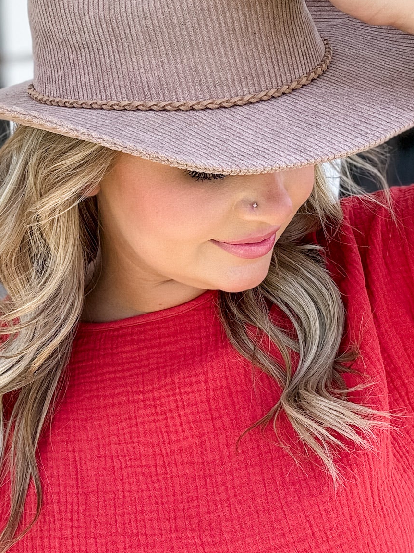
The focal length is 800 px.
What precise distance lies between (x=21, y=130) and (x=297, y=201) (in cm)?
34

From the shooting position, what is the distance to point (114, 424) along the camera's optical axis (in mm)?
795

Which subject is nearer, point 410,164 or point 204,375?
point 204,375

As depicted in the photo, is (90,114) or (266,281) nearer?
(90,114)

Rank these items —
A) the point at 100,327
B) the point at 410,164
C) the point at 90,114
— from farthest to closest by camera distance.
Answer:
1. the point at 410,164
2. the point at 100,327
3. the point at 90,114

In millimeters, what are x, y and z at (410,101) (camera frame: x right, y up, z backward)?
(186, 160, -751)

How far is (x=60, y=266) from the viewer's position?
89 cm

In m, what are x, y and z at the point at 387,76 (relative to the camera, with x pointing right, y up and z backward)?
(0.17, 0.19, -0.78)

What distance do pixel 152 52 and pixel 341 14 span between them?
0.28 meters

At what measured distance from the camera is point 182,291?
89cm

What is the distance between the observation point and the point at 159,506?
744 millimetres

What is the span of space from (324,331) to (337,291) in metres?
0.05

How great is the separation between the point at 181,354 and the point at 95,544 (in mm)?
209

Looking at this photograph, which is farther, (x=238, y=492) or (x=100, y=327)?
(x=100, y=327)

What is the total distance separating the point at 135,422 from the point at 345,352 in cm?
23

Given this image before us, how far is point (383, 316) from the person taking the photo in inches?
32.7

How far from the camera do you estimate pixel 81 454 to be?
30.9 inches

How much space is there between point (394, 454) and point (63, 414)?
1.08ft

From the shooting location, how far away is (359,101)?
29.3 inches

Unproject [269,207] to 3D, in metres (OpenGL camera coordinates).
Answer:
(0.06, 0.06, -0.74)

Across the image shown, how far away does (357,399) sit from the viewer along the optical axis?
80cm

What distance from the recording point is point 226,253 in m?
0.76

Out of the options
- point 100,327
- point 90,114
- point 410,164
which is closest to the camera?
point 90,114
